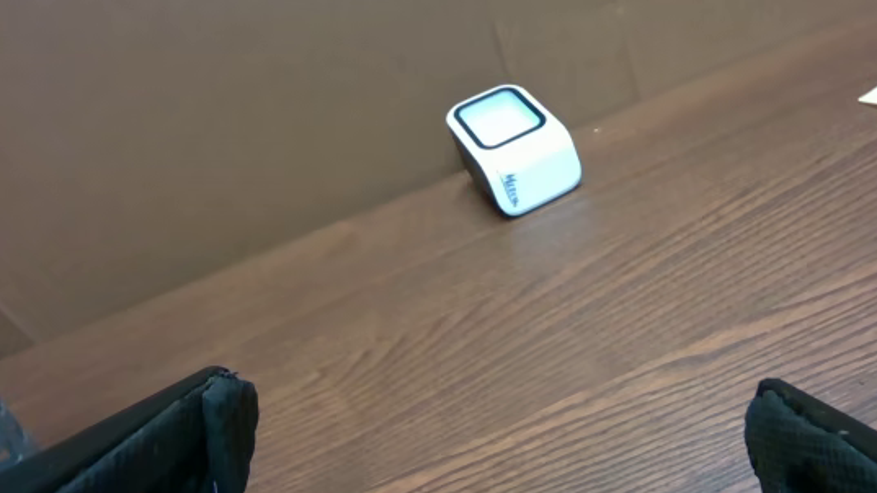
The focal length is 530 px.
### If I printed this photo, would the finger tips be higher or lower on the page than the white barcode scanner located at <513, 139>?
lower

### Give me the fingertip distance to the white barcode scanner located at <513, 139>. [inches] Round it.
16 inches

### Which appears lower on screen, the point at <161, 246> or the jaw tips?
the jaw tips

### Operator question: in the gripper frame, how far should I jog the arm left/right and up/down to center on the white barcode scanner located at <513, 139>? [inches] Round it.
1 inch to the right and 3 inches down

